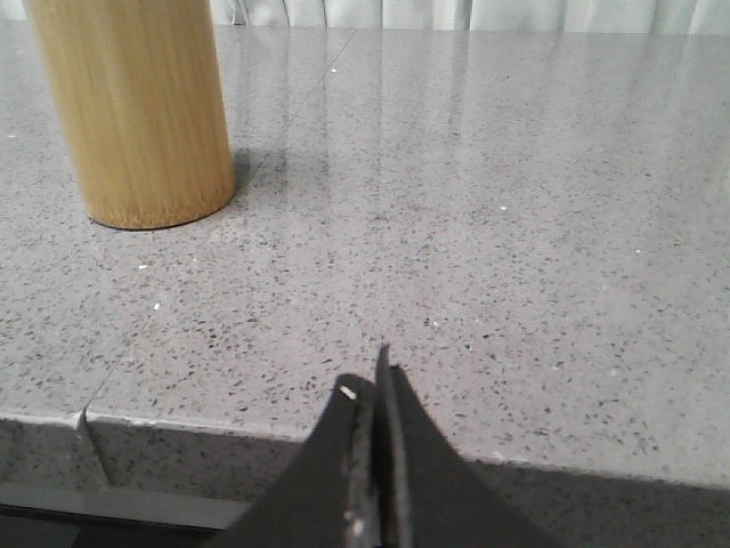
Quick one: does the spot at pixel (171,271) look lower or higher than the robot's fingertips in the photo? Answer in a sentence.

In the photo, the spot at pixel (171,271) appears higher than the robot's fingertips.

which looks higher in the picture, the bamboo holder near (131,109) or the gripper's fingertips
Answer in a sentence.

In the picture, the bamboo holder near (131,109) appears higher than the gripper's fingertips.

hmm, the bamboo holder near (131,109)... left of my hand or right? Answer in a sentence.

From the hand's current position, the bamboo holder is to the left.

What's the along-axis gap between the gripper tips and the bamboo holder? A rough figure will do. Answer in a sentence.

The axial distance from the jaws to the bamboo holder is 6 in.

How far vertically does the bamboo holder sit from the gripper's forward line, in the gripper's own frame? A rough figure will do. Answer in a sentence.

The up/down move of the end effector in its own frame that lines it up with the bamboo holder is 2 in up.

